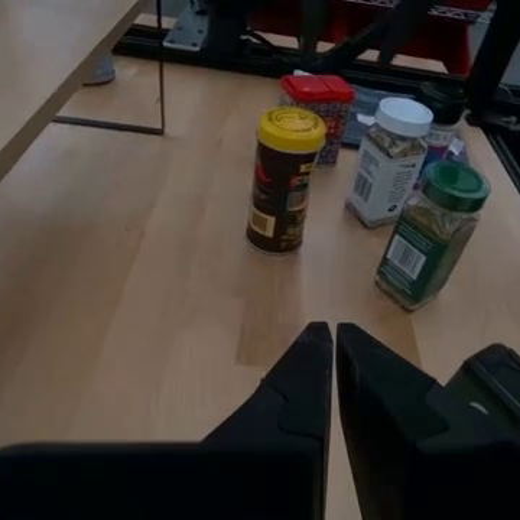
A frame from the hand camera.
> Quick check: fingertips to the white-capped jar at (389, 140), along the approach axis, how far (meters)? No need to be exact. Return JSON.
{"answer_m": 0.29}
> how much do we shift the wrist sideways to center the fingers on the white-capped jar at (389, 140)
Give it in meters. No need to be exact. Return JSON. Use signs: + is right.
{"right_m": 0.07}
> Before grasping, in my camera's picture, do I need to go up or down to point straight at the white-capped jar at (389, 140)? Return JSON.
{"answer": "up"}
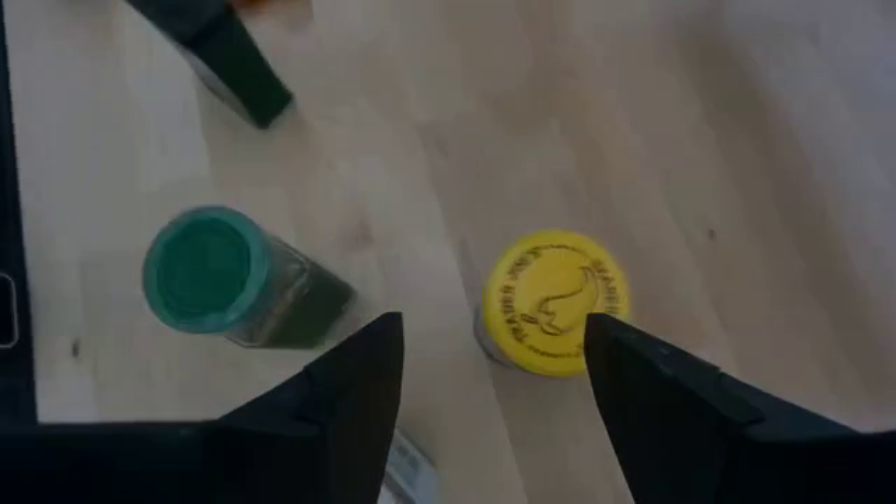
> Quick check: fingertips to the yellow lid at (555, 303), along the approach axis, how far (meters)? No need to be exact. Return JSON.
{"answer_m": 0.03}
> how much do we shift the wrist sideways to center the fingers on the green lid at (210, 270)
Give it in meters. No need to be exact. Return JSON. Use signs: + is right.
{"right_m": -0.09}
